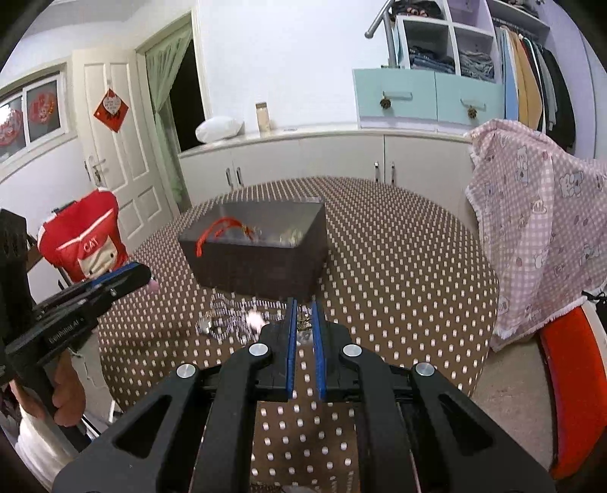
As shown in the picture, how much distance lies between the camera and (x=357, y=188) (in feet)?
1.498

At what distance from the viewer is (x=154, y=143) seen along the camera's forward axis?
1.782 m

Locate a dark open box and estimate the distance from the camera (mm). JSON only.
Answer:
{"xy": [262, 250], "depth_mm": 195}

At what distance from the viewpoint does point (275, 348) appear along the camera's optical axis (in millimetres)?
78

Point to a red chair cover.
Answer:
(83, 242)

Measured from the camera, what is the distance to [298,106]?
1285 mm

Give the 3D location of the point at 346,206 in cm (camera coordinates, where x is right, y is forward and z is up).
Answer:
(7.4, 39.3, 7.0)

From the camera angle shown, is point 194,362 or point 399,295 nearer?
point 194,362

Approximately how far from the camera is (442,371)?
0.137 m

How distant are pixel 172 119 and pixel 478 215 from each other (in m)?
2.797

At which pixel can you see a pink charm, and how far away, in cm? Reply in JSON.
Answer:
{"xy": [255, 319], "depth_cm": 20.0}

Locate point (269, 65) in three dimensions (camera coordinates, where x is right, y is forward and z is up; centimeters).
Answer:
(-21.7, 115.7, 116.6)

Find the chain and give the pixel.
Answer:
[302,322]

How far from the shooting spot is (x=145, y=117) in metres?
1.590

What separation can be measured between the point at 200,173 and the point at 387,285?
4.208 ft

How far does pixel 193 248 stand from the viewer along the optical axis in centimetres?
22.3

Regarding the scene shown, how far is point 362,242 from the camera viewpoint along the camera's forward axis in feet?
0.969

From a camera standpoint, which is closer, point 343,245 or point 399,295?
point 399,295

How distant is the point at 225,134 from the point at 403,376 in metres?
1.584

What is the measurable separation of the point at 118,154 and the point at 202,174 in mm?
1012

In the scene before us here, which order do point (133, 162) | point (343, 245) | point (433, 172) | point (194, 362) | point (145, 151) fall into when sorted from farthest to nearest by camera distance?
point (145, 151) > point (133, 162) > point (433, 172) > point (343, 245) > point (194, 362)
